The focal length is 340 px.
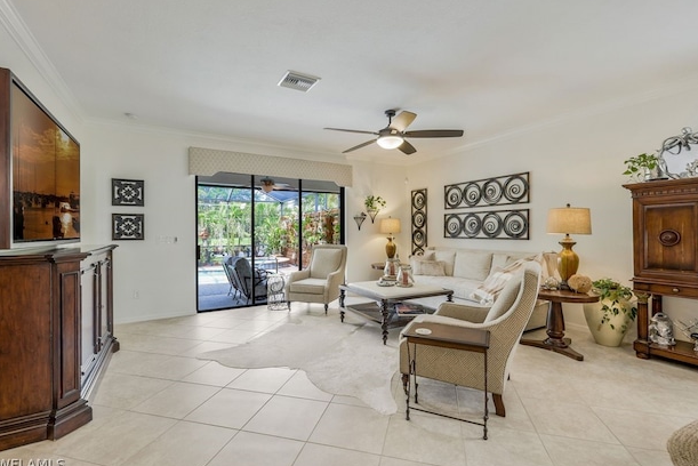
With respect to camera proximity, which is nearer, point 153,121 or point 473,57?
point 473,57

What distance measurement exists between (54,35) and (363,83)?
2451 millimetres

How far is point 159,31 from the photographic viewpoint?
7.92 feet

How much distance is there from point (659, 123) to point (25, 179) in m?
5.56

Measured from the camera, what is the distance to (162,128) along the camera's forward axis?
4709 millimetres

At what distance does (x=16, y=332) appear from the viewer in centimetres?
198

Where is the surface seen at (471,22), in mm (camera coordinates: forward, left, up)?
(2295, -840, 1447)

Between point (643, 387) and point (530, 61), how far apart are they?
2.80m

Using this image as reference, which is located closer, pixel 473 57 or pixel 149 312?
pixel 473 57

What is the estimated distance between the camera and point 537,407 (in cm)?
238

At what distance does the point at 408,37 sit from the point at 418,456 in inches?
108

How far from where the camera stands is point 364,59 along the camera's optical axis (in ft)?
9.22

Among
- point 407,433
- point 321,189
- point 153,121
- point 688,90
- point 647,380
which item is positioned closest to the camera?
point 407,433

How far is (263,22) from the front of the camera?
7.59ft

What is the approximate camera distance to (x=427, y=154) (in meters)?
6.29

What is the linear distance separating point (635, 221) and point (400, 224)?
13.1ft

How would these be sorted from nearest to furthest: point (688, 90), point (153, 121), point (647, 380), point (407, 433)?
point (407, 433)
point (647, 380)
point (688, 90)
point (153, 121)

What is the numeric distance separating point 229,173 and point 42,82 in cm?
251

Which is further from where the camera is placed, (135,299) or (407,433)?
(135,299)

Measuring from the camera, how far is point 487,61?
2.84 metres

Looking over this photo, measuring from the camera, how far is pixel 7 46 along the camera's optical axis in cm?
234

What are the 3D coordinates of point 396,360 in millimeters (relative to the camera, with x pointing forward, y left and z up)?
(3248, -465, -1229)

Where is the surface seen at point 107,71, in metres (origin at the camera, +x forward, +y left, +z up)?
(3.04, 2.18, 1.46)
